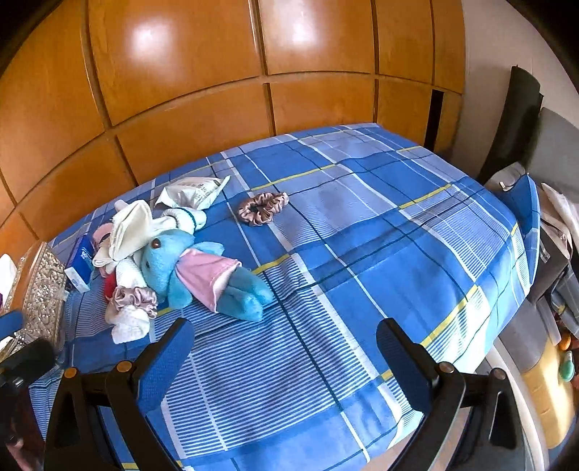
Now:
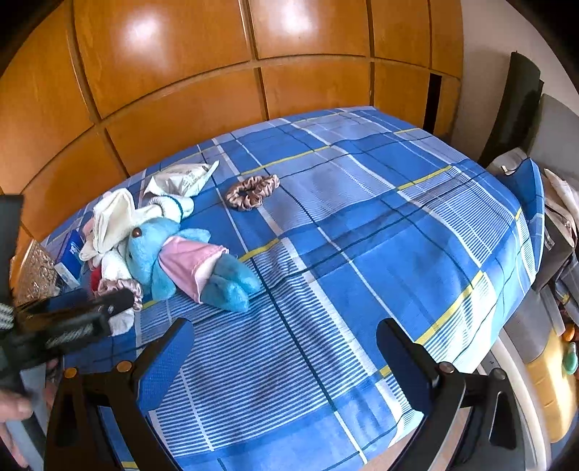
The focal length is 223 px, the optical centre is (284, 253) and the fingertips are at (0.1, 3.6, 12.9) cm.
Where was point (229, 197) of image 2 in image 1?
[241, 212]
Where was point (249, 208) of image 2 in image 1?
[260, 223]
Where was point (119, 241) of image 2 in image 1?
[135, 251]
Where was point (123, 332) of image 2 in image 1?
[138, 338]
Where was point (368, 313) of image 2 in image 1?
[371, 324]
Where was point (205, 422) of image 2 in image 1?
[220, 424]
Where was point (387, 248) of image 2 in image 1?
[389, 264]
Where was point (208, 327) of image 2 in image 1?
[223, 334]
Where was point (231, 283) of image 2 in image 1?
[248, 294]
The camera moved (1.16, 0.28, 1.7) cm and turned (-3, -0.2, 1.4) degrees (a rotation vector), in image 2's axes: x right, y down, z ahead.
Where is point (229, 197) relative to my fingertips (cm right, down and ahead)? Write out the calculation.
Match in image 1: (241, 212)
Lens distortion: too large to triangulate
Depth by eye ~ 27.2 cm
Right of the camera ~ -7.0 cm
Down from the camera ~ -7.1 cm
From the fingertips = (right, down, depth) - fingertips = (-7.0, -7.1, 27.2) - (0.1, 3.6, 12.9) = (-7.1, -10.7, 14.3) cm
Between the fingers? no
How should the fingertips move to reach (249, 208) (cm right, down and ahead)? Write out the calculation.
Match in image 1: (260, 223)
Lens distortion: small
Corrected for the turn = (260, 223) rotated by (3, 0.2, -1.4) degrees = (260, 212)
Shift in x = 260 - 249 = 11 px
Pixels from centre = 260 - 284 = -24 px
Depth = (focal length * move right - pixels from centre * move ahead) / shift = (223 * 1.16 - (-24) * 1.7) / 11 = (258.68 - (-40.8)) / 11 = 299.48 / 11 = 27.2 cm
Right of the camera = (x - centre x) * depth / focal length = (249 - 284) * 27.2 / 223 = -4.3 cm
Down from the camera = (y - centre y) * depth / focal length = (208 - 253) * 27.2 / 223 = -5.5 cm
From the fingertips = (right, down, depth) - fingertips = (-4.3, -5.5, 27.2) - (0.1, 3.6, 12.9) = (-4.4, -9.1, 14.3) cm
Between the fingers? no
